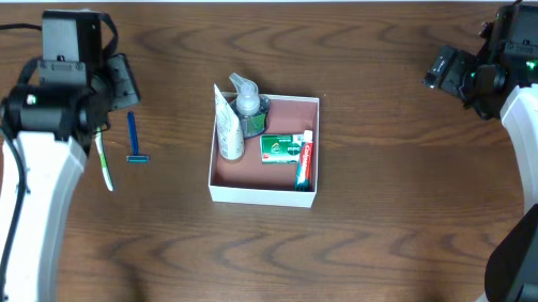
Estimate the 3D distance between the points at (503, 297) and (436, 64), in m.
0.41
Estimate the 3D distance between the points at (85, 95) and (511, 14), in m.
0.55
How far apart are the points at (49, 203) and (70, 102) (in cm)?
10.0
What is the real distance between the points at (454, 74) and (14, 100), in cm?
61.9
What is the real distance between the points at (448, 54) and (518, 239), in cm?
39.1
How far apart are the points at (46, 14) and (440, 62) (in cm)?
57.8
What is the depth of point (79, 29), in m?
0.51
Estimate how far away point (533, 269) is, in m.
0.46
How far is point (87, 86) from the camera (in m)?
0.52
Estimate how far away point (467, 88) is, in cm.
72.5
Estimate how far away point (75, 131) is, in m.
0.47
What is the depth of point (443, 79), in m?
0.76
